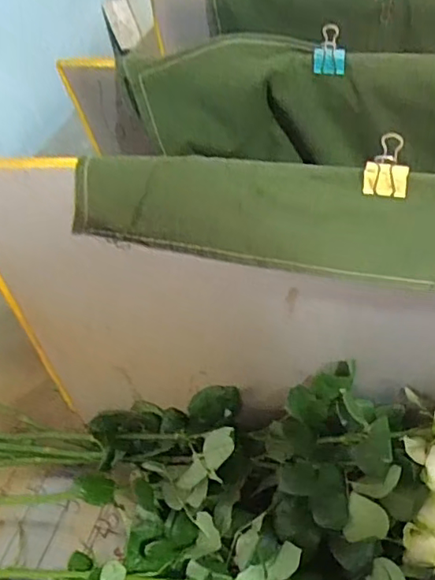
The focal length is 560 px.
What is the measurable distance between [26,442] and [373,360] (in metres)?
0.476

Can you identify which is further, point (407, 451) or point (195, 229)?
point (407, 451)

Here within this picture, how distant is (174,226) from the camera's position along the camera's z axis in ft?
1.600

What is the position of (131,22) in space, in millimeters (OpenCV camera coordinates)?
(-232, -770, 1967)

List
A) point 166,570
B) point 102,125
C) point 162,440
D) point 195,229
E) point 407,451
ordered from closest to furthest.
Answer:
point 195,229, point 407,451, point 166,570, point 162,440, point 102,125

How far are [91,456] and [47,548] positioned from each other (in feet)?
0.413

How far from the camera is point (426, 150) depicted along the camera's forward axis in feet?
2.099

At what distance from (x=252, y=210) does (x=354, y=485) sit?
28.9cm

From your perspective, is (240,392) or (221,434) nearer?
(221,434)

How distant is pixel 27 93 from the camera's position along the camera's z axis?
180.3cm

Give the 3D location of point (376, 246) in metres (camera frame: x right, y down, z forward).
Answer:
(0.129, -0.033, 0.450)

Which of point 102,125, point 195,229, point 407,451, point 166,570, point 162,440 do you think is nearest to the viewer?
point 195,229

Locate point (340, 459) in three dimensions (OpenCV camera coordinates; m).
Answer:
(0.134, 0.184, 0.573)

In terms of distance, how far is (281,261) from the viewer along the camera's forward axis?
1.552ft

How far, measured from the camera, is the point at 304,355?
1.934 ft

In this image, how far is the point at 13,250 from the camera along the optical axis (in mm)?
577

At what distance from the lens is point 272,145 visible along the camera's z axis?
27.29 inches

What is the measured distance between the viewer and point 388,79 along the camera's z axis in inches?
24.17

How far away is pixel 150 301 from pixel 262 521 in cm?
25.2

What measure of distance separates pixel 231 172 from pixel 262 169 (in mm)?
25

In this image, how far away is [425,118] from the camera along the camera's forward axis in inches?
24.74

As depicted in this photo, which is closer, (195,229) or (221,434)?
(195,229)

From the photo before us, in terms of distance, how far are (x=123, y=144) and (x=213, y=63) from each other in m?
0.179
